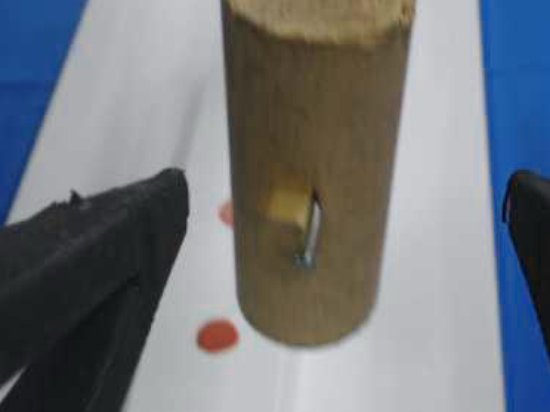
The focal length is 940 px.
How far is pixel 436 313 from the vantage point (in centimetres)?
39.5

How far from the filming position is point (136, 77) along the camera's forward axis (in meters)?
0.507

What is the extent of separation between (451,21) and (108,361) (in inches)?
16.06

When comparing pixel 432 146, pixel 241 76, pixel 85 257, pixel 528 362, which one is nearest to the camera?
pixel 85 257

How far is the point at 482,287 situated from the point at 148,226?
27.7cm

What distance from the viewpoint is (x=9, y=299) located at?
103 millimetres

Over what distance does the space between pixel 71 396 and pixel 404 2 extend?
0.348ft

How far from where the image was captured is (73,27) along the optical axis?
21.31 inches

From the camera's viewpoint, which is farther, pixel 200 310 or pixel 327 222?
pixel 200 310

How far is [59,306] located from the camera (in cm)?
11.6

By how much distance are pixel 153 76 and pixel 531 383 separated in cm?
25.6

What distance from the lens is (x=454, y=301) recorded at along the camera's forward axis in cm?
39.7

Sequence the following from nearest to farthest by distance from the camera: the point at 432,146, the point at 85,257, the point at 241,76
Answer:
the point at 85,257
the point at 241,76
the point at 432,146

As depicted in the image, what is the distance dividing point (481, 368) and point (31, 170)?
24.0 cm

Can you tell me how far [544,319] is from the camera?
14.4 cm

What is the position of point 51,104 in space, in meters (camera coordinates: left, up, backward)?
(0.118, 0.054, -0.505)

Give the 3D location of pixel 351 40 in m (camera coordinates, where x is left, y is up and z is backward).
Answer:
(-0.015, 0.033, -0.187)

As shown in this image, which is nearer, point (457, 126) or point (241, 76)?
point (241, 76)

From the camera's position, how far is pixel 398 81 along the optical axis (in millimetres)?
205

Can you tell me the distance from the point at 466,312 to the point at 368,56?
22.5cm

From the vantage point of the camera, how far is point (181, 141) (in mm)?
476

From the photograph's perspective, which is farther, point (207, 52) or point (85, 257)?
point (207, 52)

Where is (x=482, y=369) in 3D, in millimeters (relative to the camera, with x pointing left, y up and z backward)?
(-83, -66, -376)
